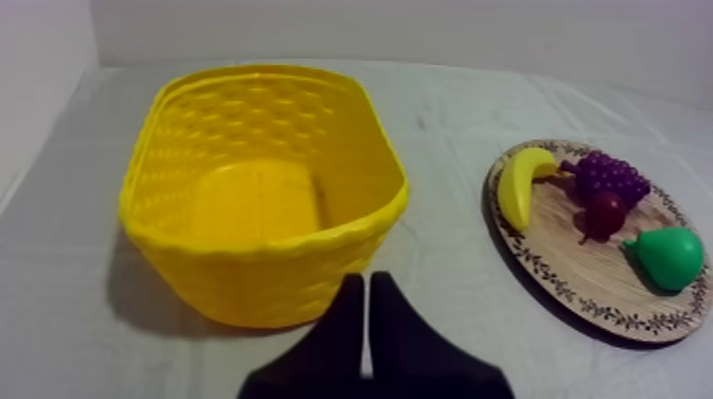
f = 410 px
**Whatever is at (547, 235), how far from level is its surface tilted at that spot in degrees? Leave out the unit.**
7

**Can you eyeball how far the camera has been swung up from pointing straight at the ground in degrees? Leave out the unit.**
47

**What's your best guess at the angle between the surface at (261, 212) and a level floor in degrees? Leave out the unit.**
1

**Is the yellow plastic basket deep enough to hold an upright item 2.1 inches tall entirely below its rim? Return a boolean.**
true

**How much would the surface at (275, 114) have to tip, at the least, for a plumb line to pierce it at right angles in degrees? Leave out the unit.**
84

